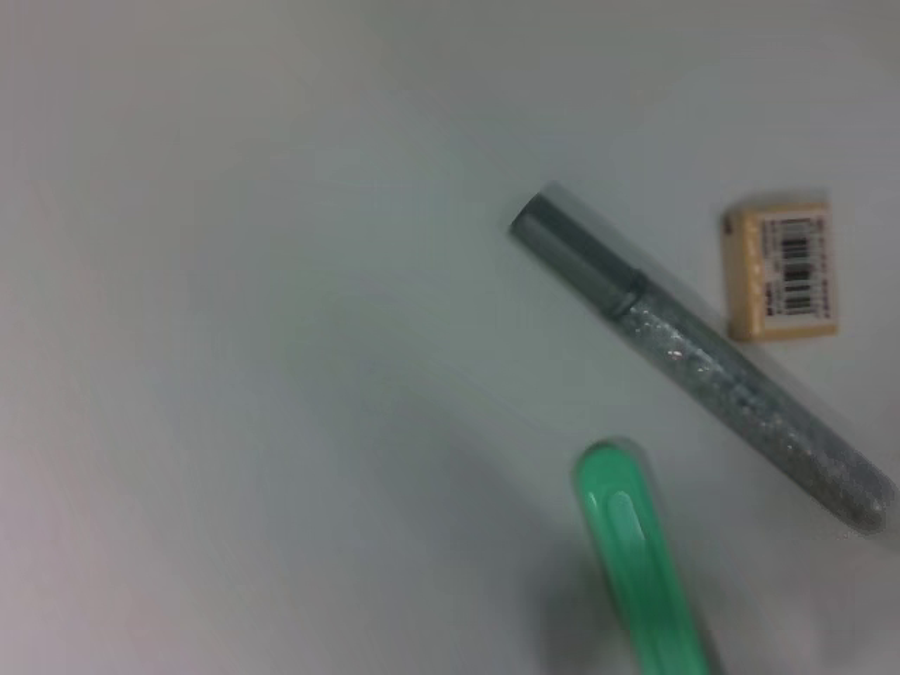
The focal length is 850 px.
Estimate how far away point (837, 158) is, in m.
0.212
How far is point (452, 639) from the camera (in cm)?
20.3
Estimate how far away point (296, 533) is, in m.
0.198
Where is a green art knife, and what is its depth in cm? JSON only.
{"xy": [640, 564], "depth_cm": 20.0}
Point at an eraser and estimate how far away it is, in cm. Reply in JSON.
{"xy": [783, 269], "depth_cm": 19.9}
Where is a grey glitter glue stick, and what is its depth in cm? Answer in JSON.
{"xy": [703, 377], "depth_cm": 19.7}
